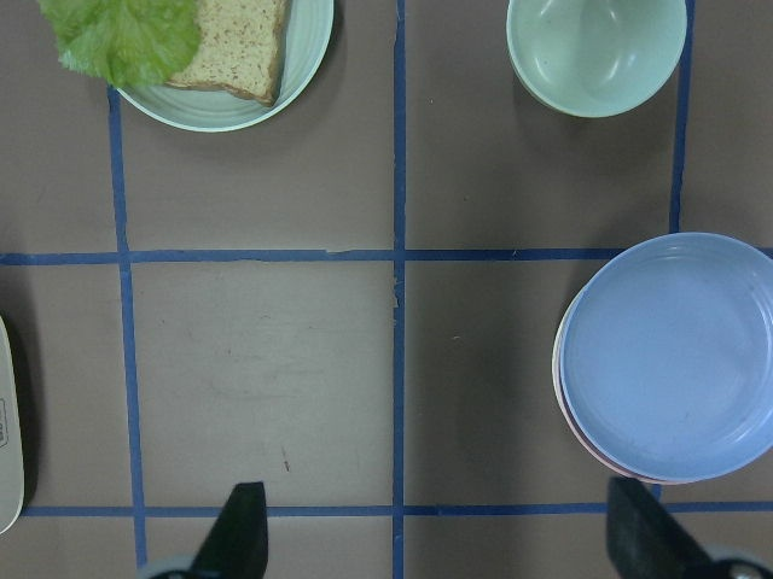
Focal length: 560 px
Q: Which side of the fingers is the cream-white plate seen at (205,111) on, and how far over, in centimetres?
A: left: 16.8 cm
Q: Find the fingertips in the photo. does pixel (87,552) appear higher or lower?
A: lower
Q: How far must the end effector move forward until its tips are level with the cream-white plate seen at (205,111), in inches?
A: roughly 12.8 in
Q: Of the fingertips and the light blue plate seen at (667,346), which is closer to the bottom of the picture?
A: the fingertips
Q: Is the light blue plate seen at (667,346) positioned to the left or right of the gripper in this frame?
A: right
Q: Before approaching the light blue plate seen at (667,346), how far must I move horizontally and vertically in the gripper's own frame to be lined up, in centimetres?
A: right: 23.2 cm and down: 3.0 cm
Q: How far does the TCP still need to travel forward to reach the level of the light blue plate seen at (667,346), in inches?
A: roughly 13.3 in
